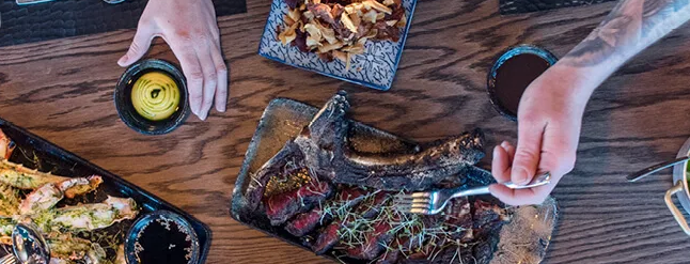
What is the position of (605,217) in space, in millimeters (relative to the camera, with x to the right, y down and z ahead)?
(924, 304, 2375)

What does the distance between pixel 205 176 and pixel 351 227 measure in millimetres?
556

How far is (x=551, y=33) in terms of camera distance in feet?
7.64

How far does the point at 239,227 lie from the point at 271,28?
0.72 meters

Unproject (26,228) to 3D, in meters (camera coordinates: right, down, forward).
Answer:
(-1.10, 0.33, 2.14)

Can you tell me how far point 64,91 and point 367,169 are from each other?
114 cm

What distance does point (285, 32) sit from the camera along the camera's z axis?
217cm

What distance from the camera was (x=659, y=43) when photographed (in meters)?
2.37

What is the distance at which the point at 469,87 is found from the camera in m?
2.32

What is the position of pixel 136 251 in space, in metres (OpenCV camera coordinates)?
(-0.74, 0.43, 2.22)

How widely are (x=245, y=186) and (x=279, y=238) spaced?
0.22m

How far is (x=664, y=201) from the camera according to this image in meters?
2.37

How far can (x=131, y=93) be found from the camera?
2.23 metres

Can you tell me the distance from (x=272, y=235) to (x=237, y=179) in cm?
24

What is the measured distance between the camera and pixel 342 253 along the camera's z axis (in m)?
2.28

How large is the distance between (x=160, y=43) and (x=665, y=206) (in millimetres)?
1899

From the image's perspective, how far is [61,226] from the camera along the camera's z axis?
2.19m

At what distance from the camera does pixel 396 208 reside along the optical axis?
2.23m
